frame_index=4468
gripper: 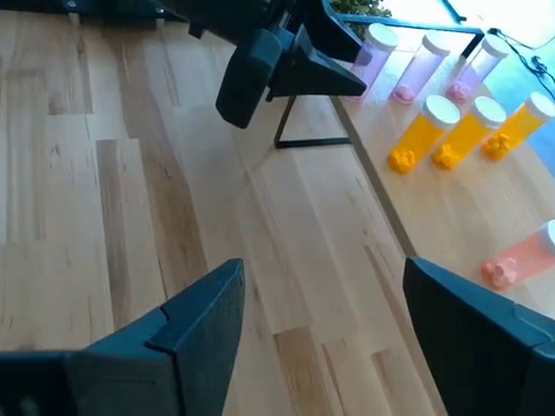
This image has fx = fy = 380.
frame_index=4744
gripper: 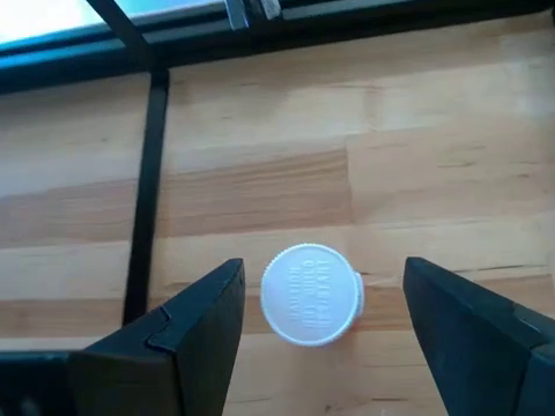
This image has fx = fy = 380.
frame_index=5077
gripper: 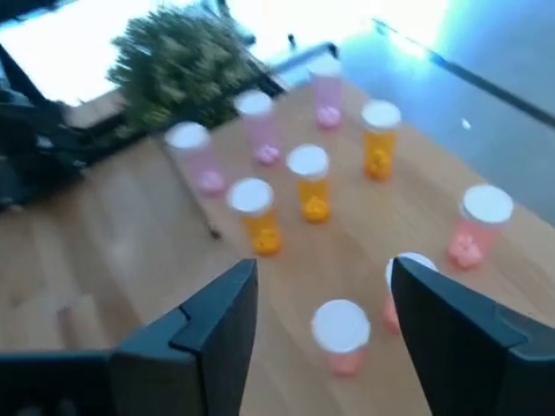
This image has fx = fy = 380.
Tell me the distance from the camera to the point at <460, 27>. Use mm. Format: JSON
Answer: {"value_mm": 2096}
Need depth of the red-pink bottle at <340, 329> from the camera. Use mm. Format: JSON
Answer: {"value_mm": 159}
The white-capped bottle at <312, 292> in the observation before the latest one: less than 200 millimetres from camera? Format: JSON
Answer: {"value": true}
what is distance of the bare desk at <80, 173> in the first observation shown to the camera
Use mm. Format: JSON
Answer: {"value_mm": 393}
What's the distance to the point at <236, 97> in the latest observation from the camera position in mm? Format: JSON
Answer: {"value_mm": 416}
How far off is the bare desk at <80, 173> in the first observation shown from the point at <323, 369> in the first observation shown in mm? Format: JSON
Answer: {"value_mm": 311}
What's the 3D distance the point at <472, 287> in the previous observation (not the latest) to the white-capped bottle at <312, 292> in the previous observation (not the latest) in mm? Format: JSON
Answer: {"value_mm": 38}
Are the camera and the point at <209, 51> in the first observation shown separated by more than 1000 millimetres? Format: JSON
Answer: {"value": false}
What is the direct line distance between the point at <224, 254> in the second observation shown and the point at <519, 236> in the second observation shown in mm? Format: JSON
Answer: {"value_mm": 127}
